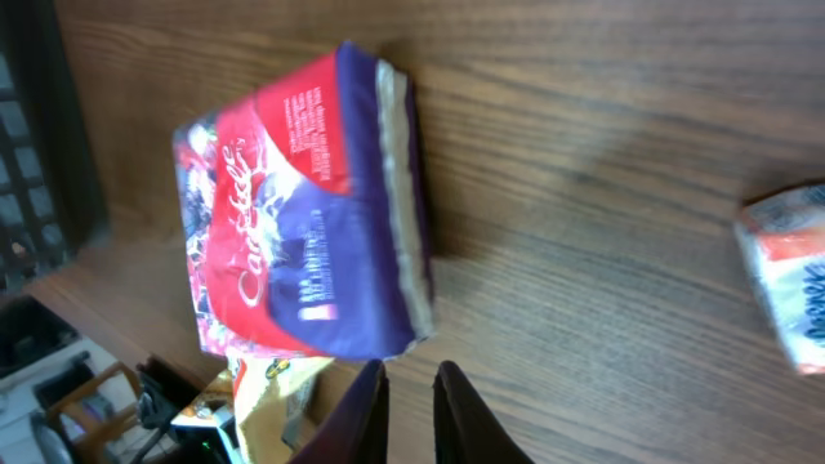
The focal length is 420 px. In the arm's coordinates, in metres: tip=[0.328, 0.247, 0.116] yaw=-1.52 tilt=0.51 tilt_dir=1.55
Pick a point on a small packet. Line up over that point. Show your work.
Small packet: pixel (780, 224)
Going straight down, the gripper lands at: (538, 218)
Gap right in the picture ≈ 0.080 m
Gap up in the picture ≈ 0.018 m
Picture right, in the arm's axes = (cos(yaw), sin(yaw)) = (cos(-1.52), sin(-1.52)) = (0.051, -0.999)
Picture up, in the arm's axes = (-sin(yaw), cos(yaw)) = (0.999, 0.051)
Move = gap right * picture right + gap up * picture up = 0.080 * (0.051, -0.999) + 0.018 * (0.999, 0.051) = (0.022, -0.079) m
New position = tip + move = (0.328, 0.247) + (0.022, -0.079) = (0.350, 0.168) m
Length of the move = sqrt(0.022^2 + (-0.079)^2) = 0.082 m
Lined up before the move (within 0.02 m)? 0.082 >= 0.02, so no
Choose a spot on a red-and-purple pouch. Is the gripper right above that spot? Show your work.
Red-and-purple pouch: pixel (297, 161)
Going straight down, the gripper lands at: (538, 218)
Gap right in the picture ≈ -0.086 m
Gap up in the picture ≈ 0.029 m
Picture right, in the arm's axes = (cos(yaw), sin(yaw)) = (cos(-1.52), sin(-1.52)) = (0.051, -0.999)
Picture up, in the arm's axes = (-sin(yaw), cos(yaw)) = (0.999, 0.051)
Move = gap right * picture right + gap up * picture up = -0.086 * (0.051, -0.999) + 0.029 * (0.999, 0.051) = (0.025, 0.087) m
New position = tip + move = (0.328, 0.247) + (0.025, 0.087) = (0.353, 0.334) m
Length of the move = sqrt(0.025^2 + 0.087^2) = 0.091 m
Lined up (within 0.02 m)? 0.091 >= 0.02, so no
